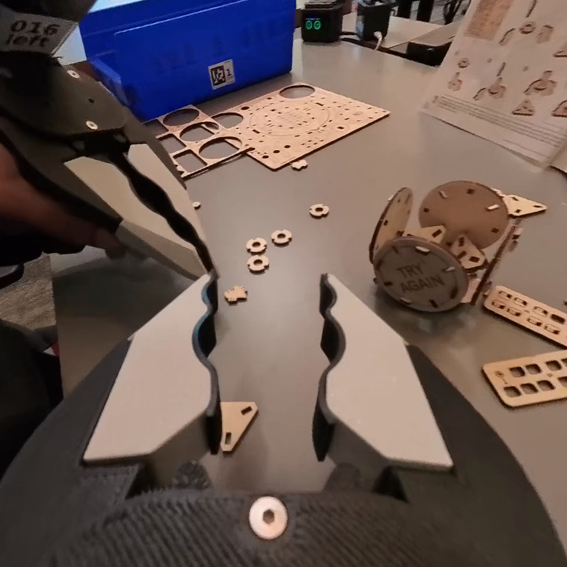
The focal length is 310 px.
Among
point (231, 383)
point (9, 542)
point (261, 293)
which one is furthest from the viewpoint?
point (261, 293)

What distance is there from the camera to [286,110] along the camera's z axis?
446 millimetres

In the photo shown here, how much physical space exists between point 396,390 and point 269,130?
0.405m

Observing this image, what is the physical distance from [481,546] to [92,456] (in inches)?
2.80

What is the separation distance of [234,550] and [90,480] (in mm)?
31

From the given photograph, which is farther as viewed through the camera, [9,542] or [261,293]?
[261,293]

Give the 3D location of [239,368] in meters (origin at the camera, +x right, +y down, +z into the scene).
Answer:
(-0.030, 0.055, 0.193)

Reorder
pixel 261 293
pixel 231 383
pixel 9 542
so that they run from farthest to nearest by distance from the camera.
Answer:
pixel 261 293 → pixel 231 383 → pixel 9 542

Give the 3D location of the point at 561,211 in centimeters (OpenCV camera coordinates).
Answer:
(22.4, -5.6, 27.0)

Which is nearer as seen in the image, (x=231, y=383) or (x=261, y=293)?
(x=231, y=383)

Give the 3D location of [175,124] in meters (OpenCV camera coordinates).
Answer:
(-0.159, -0.225, 0.455)

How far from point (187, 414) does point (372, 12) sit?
76.3 centimetres

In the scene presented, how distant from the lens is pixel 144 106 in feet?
1.461

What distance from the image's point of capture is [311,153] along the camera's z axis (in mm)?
369

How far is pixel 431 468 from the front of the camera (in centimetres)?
6.0

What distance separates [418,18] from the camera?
2.198 m

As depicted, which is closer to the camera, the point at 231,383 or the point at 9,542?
the point at 9,542

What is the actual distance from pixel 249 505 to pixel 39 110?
0.216 meters

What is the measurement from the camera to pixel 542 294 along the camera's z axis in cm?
21.6

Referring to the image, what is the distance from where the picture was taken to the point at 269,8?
1.536 ft

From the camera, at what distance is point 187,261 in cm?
19.4

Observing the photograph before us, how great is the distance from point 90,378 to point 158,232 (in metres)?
0.124

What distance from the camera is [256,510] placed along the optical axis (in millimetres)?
49
